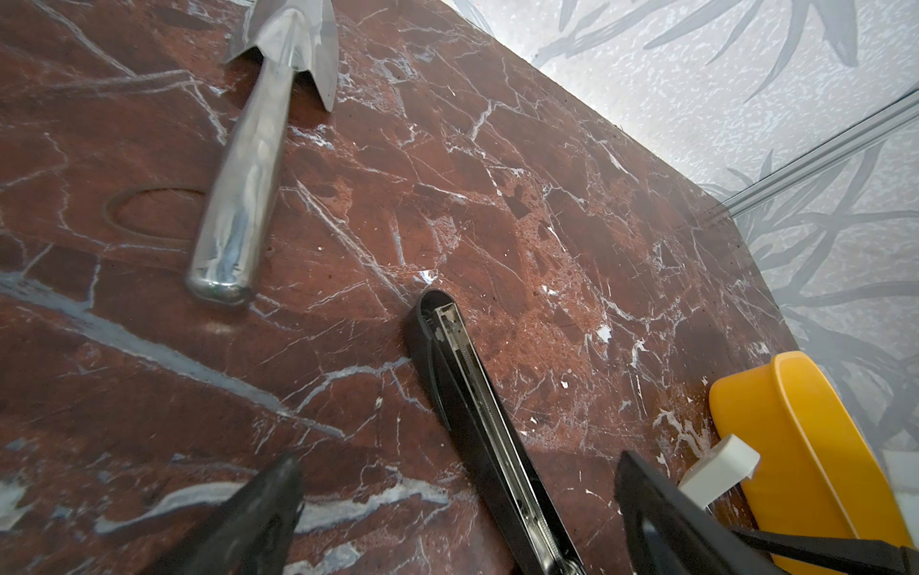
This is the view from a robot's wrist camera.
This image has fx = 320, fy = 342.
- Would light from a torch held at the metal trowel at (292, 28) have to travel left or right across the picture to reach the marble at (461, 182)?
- right
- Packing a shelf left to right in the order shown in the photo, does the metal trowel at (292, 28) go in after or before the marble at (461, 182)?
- before
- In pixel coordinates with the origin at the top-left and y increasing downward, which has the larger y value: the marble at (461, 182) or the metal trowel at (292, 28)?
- the marble
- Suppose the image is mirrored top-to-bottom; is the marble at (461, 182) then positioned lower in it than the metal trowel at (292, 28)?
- no
